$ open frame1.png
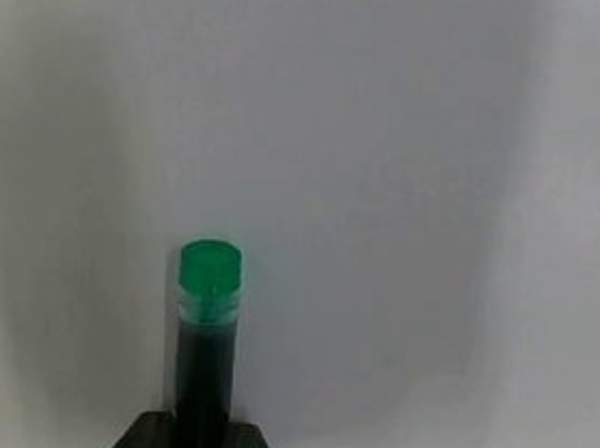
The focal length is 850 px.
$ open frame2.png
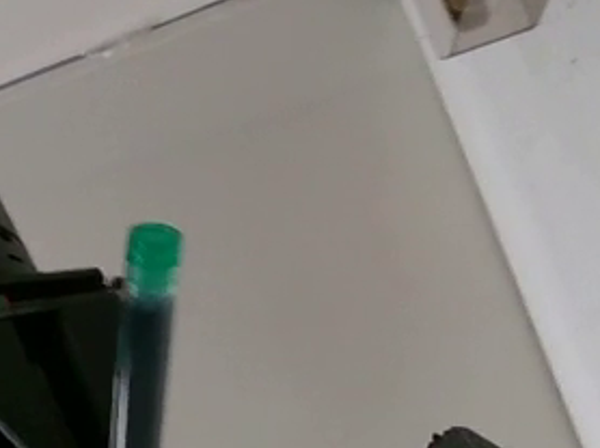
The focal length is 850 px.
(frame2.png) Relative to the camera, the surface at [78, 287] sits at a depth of 0.235 m.
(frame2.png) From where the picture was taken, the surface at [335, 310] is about 0.813 m away.
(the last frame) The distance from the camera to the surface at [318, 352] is 0.797 m.
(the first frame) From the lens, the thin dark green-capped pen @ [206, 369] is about 0.136 m away.
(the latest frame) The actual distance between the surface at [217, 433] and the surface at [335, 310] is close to 0.163 m.
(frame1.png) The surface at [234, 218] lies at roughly 0.129 m from the camera.
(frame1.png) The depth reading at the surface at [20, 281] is 0.132 m.
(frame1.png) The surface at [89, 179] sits 0.126 m from the camera.
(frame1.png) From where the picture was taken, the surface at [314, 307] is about 0.136 m away.
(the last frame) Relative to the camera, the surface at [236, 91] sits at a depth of 0.906 m.
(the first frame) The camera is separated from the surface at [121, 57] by 0.119 m.
